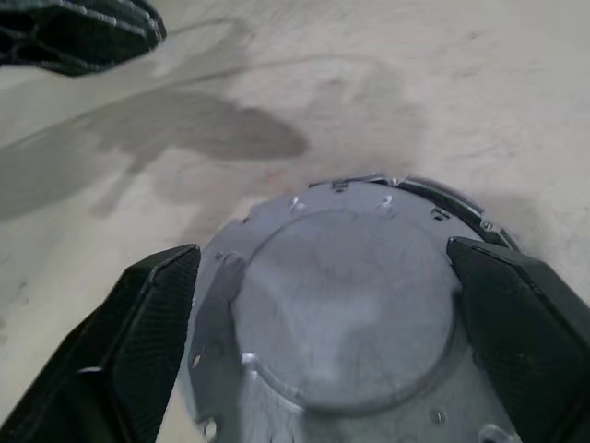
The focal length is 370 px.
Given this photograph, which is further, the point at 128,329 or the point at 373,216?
the point at 373,216

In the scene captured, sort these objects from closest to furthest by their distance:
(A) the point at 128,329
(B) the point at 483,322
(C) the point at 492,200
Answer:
1. (A) the point at 128,329
2. (B) the point at 483,322
3. (C) the point at 492,200

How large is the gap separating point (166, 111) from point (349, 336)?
0.550 ft

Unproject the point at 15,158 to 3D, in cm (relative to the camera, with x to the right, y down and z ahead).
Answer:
(-15.7, -3.6, 20.2)

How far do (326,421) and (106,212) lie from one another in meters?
0.137

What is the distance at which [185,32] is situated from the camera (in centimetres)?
24.9

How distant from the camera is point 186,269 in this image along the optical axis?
0.090 m

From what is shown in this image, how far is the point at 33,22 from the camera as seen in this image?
9.0 centimetres

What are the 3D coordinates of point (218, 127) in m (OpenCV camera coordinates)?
(-0.038, -0.049, 0.188)

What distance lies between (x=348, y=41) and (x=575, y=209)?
14.7 cm

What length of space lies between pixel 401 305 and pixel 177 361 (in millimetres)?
57

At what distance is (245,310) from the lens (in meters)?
0.101

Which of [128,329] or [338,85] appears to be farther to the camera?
[338,85]

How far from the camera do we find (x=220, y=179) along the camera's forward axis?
0.168 metres

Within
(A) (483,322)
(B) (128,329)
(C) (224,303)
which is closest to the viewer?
(B) (128,329)

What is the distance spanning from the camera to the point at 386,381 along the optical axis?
0.279ft

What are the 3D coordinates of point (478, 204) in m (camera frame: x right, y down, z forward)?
(0.072, -0.007, 0.138)

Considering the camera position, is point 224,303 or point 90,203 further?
point 90,203

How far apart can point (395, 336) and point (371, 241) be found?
0.029m

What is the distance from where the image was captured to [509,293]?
0.239 ft

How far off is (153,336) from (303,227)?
0.189 feet

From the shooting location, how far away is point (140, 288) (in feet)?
0.228

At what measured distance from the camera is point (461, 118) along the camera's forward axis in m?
0.164
